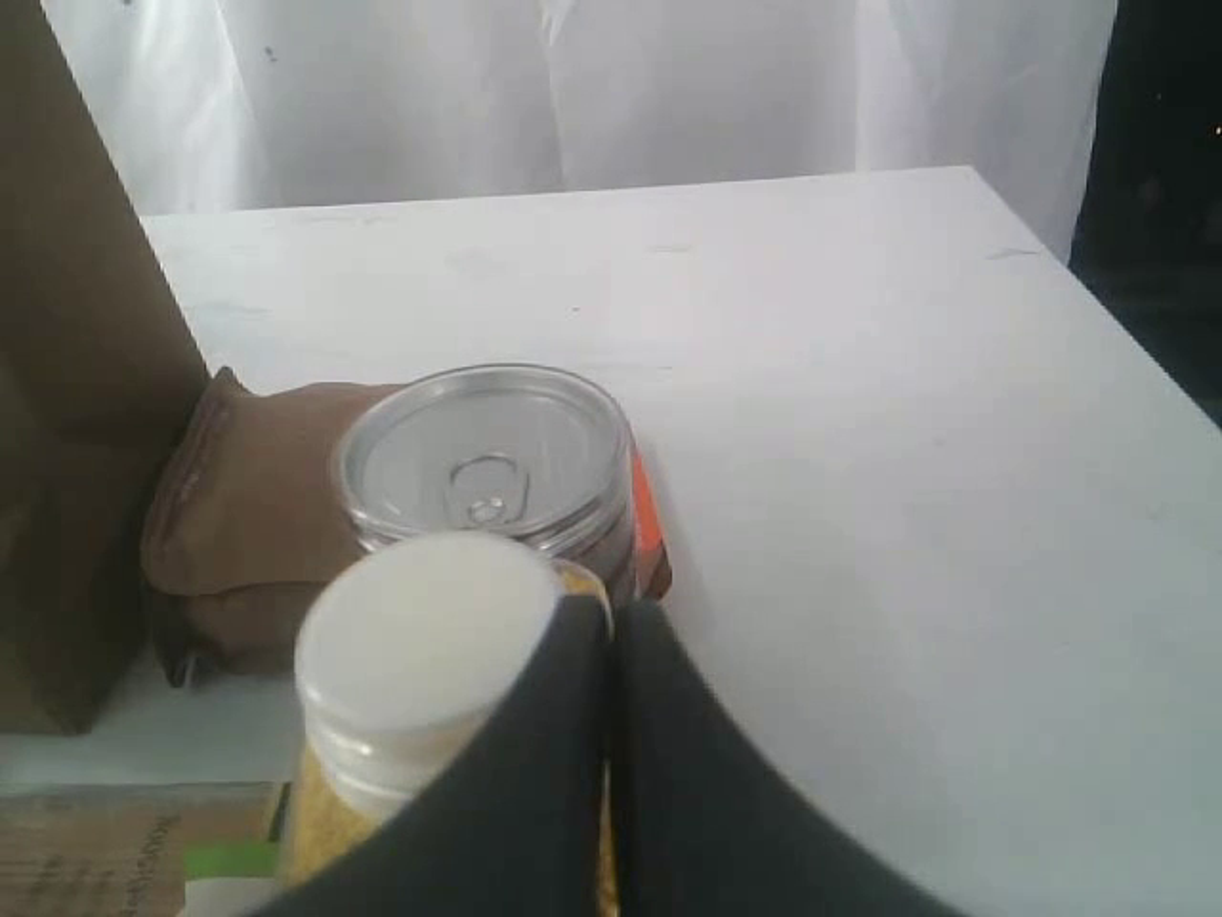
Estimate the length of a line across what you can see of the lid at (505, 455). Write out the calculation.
True size ≈ 7.0 cm
Edge pixels: (343, 440), (626, 467)
Size in the image = √((626 - 343)² + (467 - 440)²) = 284 px
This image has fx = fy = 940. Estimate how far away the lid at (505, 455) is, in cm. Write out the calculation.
Depth = focal length × true size / size in the image = 940 × 7.0 / 284 = 23.2 cm
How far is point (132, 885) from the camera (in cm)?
23.3
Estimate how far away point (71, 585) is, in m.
0.303
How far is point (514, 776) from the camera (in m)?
0.077
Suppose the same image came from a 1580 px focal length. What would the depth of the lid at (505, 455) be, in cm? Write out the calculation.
Depth = focal length × true size / size in the image = 1580 × 7.0 / 284 = 38.9 cm
